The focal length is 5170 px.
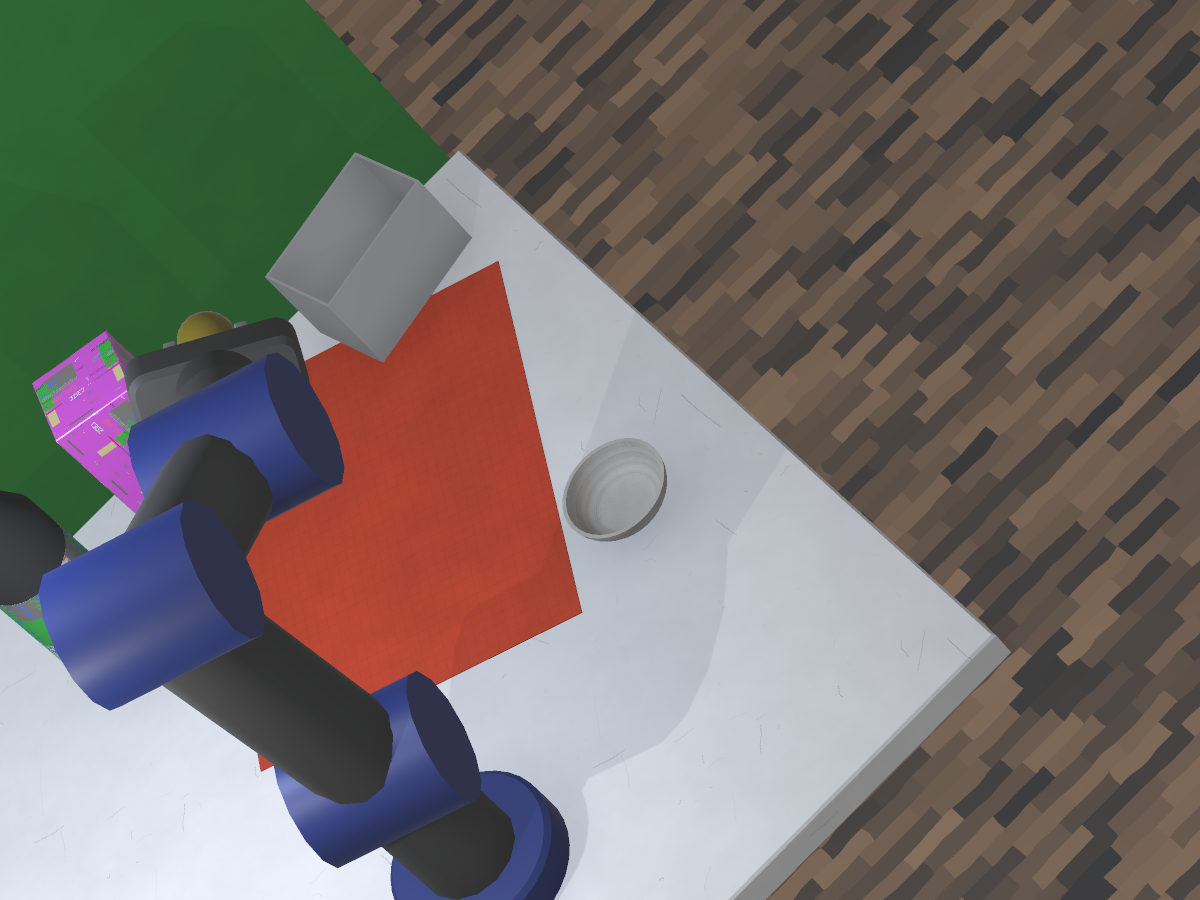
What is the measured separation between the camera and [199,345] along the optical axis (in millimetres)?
3579

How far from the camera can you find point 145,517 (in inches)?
131.68

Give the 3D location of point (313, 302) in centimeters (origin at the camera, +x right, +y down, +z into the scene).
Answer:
(-21.9, -11.3, 395.0)

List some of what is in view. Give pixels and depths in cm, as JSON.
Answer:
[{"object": "bowl", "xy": [615, 490], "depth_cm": 380.5}]

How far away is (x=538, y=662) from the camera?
3761 millimetres

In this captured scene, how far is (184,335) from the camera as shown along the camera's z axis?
363.9cm

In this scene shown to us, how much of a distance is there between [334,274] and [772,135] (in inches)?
33.57

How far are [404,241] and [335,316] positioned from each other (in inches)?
3.15

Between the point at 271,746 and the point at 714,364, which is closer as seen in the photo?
the point at 271,746

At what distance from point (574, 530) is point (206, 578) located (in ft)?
1.805

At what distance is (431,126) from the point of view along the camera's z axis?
500.7cm

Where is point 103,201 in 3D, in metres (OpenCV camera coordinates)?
(-0.418, -0.209, 4.352)

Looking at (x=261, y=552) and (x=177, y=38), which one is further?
(x=177, y=38)

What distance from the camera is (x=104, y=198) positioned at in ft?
14.273

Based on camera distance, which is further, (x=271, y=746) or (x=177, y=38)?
(x=177, y=38)

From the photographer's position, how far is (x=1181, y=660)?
4258 millimetres

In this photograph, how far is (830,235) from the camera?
468.4cm

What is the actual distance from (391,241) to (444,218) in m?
0.054
